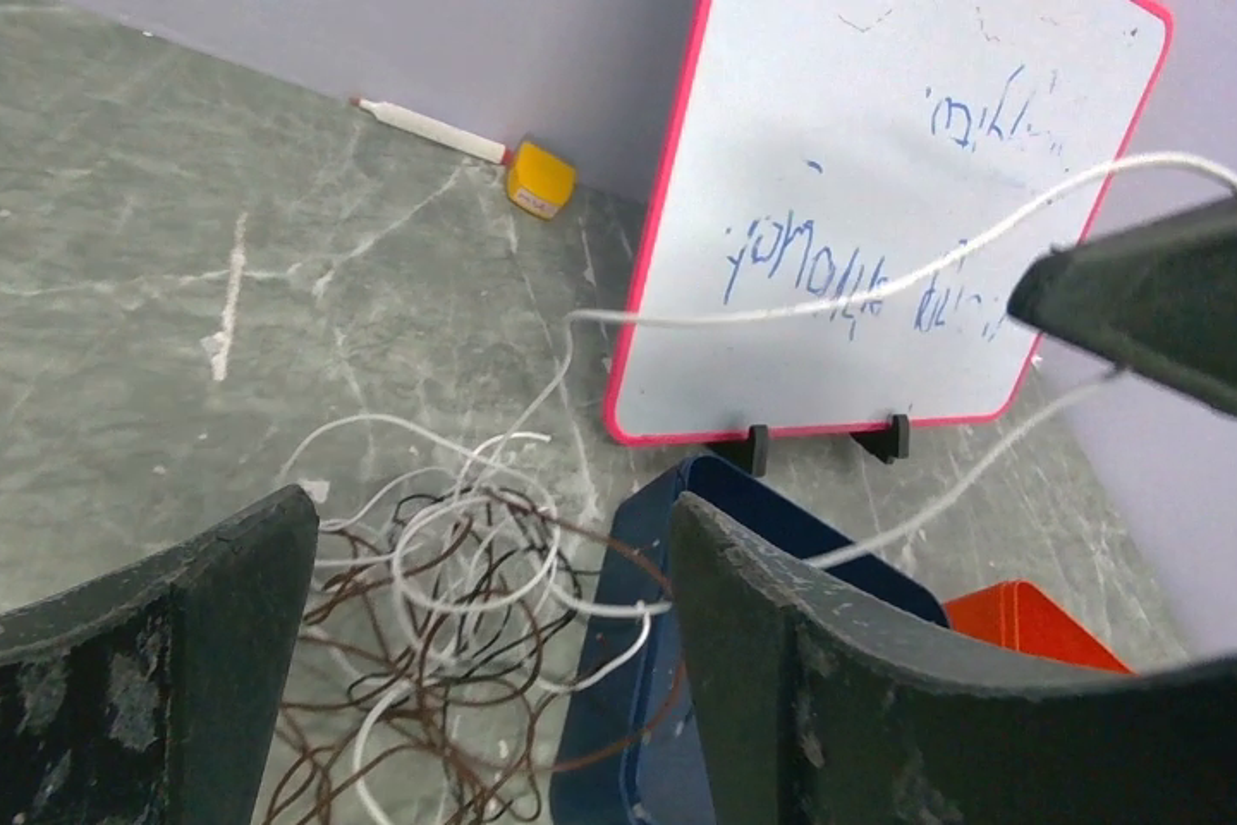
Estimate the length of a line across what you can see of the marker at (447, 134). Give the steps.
True size ~ 10.6 cm
Opposite edges: (350, 99), (505, 156)
Apparent size = sqrt((505 - 350)**2 + (156 - 99)**2) = 165 px
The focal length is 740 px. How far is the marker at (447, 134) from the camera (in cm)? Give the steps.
Depth = focal length * true size / apparent size = 740 * 10.6 / 165 = 47.5 cm
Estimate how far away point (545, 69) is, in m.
0.47
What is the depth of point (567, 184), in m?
0.50
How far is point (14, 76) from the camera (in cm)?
35.6
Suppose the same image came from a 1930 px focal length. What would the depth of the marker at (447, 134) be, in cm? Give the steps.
Depth = focal length * true size / apparent size = 1930 * 10.6 / 165 = 124.0 cm
